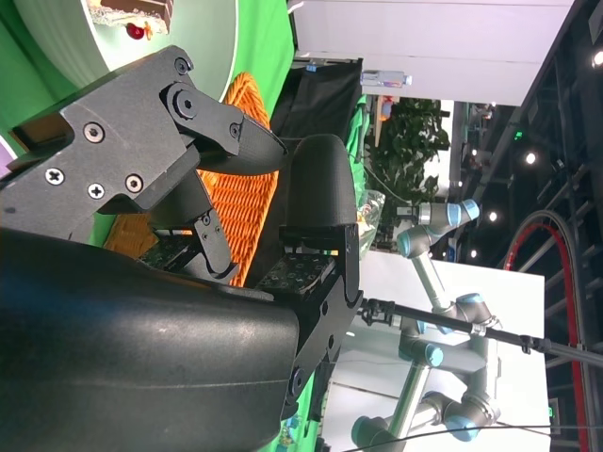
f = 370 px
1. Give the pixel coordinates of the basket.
(x=250, y=217)
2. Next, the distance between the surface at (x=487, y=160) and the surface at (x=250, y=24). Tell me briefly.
The surface at (x=250, y=24) lies at a distance from the surface at (x=487, y=160) of about 6.32 m.
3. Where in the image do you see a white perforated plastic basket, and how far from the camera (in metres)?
I don't see the white perforated plastic basket anywhere in the frame.
